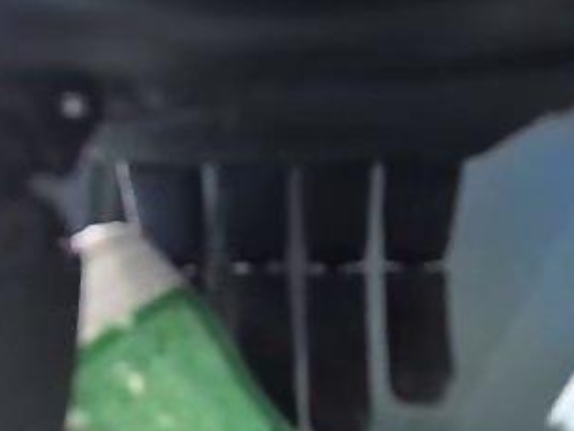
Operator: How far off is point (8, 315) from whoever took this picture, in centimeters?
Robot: It's about 6.2 cm away.
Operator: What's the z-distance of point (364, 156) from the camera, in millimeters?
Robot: It's roughly 78 mm from the lens.
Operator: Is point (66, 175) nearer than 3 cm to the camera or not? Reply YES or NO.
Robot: NO
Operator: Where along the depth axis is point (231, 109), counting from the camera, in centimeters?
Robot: That's 6.5 cm.
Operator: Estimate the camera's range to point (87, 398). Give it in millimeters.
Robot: Somewhere near 80 mm.
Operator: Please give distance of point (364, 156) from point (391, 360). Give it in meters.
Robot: I'd say 0.056 m.
